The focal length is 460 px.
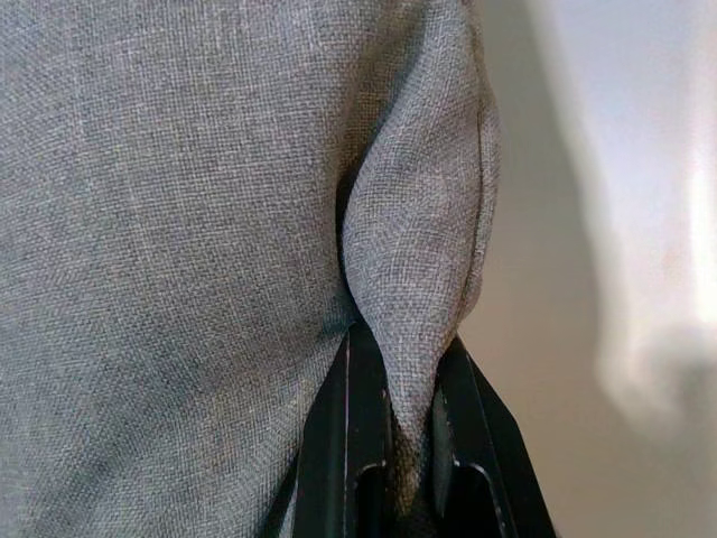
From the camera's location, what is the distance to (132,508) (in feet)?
0.282

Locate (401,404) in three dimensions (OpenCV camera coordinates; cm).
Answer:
(0.7, 2.4, 7.6)

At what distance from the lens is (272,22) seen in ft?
0.245

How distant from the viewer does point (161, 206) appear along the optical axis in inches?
2.97

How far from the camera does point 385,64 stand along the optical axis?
0.084m

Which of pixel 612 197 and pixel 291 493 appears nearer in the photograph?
pixel 291 493

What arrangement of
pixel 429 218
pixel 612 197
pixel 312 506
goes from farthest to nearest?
pixel 612 197 → pixel 429 218 → pixel 312 506

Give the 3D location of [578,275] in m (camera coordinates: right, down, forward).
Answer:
(0.082, 0.004, 0.170)

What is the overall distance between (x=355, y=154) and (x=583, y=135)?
12.1cm

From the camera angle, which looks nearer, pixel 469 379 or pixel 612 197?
pixel 469 379

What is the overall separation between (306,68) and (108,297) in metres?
0.051

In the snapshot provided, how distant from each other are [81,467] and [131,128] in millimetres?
65

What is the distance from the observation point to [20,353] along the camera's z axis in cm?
8.2

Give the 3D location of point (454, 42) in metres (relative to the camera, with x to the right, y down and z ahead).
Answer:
(0.018, -0.042, 0.087)

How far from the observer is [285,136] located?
0.077 m

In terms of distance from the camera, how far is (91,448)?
86 millimetres

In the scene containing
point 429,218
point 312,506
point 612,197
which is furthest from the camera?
point 612,197

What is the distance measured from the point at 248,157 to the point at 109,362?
4.4 centimetres

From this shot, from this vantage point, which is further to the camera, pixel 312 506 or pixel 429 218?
pixel 429 218

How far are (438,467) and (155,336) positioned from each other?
2.06 inches

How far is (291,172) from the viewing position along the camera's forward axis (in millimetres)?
78

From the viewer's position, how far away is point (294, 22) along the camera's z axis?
7.4 centimetres
